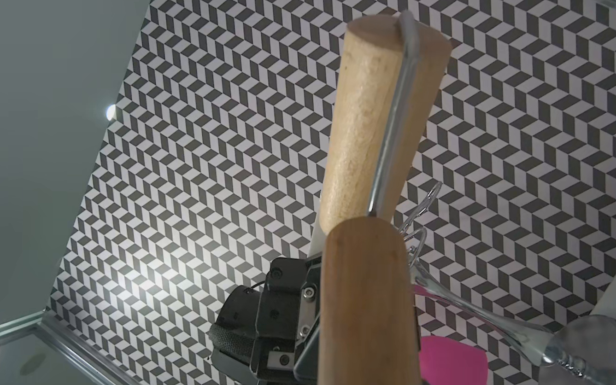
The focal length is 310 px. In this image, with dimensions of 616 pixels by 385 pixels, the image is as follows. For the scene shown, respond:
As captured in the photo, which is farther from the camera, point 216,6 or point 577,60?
point 216,6

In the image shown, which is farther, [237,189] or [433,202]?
[237,189]

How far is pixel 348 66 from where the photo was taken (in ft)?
0.406

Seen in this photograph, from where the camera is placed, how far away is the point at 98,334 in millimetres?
732

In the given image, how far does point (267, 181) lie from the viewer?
2.062 feet

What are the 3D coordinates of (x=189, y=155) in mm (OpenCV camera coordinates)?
(-255, -71, 667)

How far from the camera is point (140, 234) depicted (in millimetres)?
700

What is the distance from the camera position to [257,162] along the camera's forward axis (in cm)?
63.3

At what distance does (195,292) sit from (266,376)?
544mm

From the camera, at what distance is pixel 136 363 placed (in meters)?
0.710

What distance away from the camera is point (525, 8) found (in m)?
0.534

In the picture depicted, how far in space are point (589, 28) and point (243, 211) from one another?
0.654 meters

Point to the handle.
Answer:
(368, 356)

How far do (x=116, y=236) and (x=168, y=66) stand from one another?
384 millimetres

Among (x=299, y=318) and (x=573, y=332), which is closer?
(x=299, y=318)

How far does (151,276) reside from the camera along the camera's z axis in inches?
27.37

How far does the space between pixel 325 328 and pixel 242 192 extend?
1.898 feet

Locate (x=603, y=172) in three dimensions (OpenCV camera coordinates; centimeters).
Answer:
(47.3, -2.9, 50.9)
